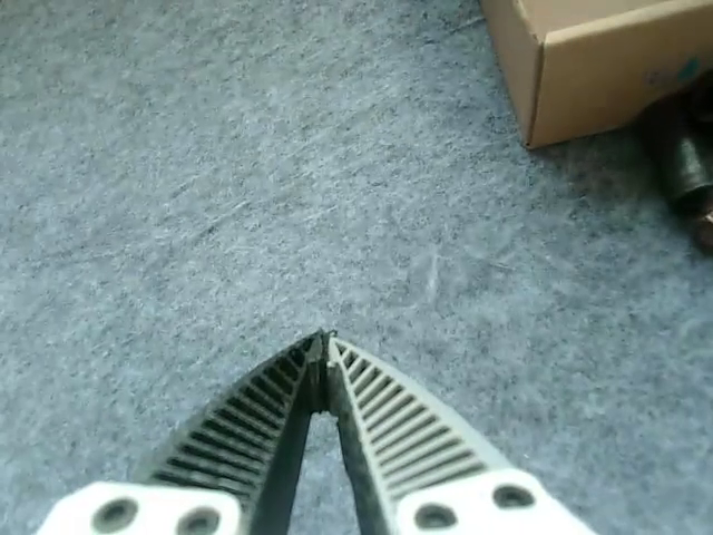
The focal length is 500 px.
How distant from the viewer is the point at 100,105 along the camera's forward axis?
254mm

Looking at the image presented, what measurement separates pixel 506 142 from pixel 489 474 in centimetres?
14.2

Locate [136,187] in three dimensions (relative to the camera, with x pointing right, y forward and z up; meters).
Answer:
(-0.099, 0.227, 0.036)

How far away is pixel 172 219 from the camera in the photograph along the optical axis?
0.216 metres

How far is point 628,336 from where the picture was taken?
0.156 m

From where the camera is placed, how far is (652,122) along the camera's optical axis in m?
0.169

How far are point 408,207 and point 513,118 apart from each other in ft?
0.176

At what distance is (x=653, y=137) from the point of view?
16.8 cm

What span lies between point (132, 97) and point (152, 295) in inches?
4.34

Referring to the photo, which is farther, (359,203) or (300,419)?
(359,203)

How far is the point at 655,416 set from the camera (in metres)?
0.146

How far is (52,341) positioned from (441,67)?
197 millimetres

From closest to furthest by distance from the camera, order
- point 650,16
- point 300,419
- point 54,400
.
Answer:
point 300,419 < point 650,16 < point 54,400

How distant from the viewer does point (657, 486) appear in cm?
14.0

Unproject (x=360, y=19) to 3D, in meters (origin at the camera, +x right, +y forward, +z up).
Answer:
(0.002, 0.233, 0.115)

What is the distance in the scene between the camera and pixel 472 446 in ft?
0.292

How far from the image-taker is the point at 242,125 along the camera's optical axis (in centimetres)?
22.6

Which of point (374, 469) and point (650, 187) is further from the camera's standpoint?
point (650, 187)

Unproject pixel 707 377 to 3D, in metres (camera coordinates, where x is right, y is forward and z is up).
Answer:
(0.103, 0.147, -0.032)

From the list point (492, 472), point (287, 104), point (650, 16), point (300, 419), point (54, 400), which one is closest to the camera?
point (492, 472)

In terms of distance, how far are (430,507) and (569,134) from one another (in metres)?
0.151

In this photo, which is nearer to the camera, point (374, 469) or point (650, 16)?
point (374, 469)

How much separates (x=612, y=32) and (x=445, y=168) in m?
0.071
